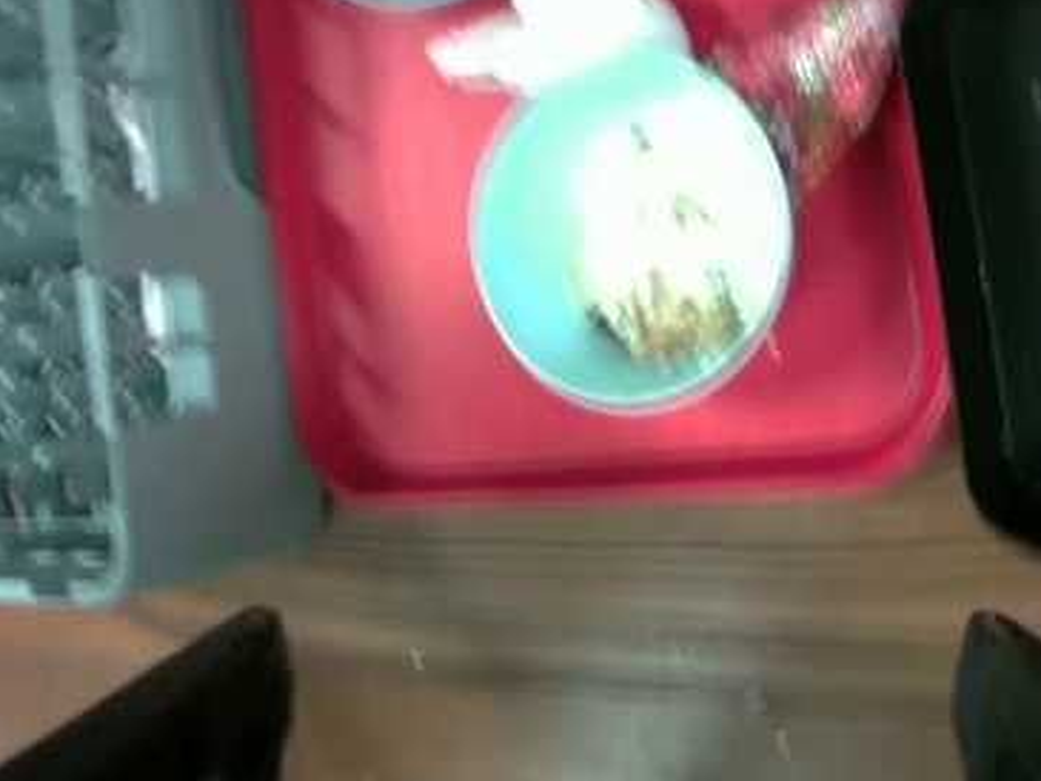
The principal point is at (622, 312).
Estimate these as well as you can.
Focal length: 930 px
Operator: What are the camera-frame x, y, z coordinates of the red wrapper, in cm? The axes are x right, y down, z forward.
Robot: (6.4, -8.1, 31.3)
